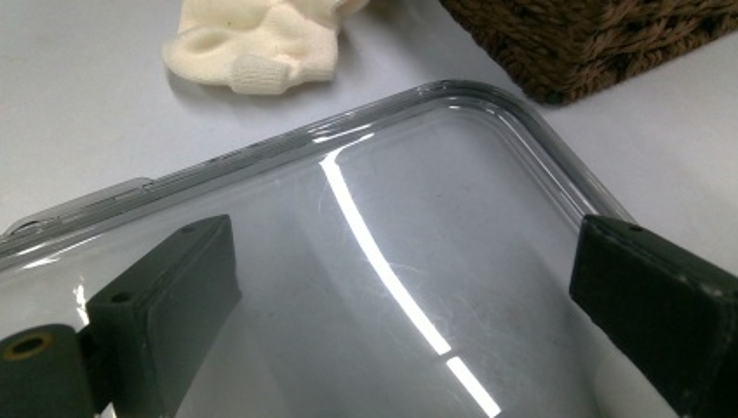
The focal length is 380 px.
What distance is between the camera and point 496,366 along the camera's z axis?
0.095m

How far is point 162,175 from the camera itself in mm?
126

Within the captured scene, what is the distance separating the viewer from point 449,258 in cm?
10.9

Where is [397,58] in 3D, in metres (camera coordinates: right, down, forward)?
(0.012, -0.060, 0.151)

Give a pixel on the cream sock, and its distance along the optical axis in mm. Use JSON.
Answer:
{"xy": [251, 44], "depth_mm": 141}

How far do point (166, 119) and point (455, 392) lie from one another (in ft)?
0.430

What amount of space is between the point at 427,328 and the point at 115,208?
3.99 inches

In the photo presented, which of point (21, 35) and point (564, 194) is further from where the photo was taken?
point (21, 35)

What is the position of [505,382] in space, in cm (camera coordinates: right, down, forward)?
(3.4, 4.3, 9.4)

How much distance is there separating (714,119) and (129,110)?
0.212 metres

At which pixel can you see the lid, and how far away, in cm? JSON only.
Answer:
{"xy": [418, 201], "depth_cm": 11.9}

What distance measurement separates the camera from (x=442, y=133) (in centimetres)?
13.1

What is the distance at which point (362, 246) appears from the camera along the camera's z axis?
0.367 feet

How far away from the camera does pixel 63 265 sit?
0.111 m

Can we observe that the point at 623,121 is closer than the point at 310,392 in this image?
No

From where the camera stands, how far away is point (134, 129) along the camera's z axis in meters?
0.136

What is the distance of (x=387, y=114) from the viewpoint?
5.32 inches

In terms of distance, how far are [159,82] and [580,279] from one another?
0.517 feet

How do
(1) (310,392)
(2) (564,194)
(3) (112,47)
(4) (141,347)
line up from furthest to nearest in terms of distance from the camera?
(3) (112,47), (2) (564,194), (1) (310,392), (4) (141,347)
